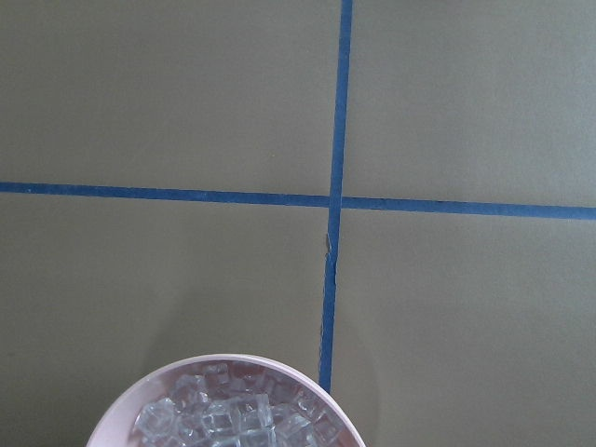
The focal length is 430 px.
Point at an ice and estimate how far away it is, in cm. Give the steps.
Position in the image: (155, 418)
Opposite edges: (145, 405), (170, 430)
Apparent span = √((170 - 145)² + (430 - 405)²) = 35 px
True span ≈ 2.6 cm
Depth = focal length · true span / apparent span = 430 · 2.6 / 35 = 31.9 cm
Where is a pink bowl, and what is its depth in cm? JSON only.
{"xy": [113, 430], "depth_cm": 29.7}
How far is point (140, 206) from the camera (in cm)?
39.7
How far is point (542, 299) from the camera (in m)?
0.35
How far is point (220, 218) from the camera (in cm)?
38.8
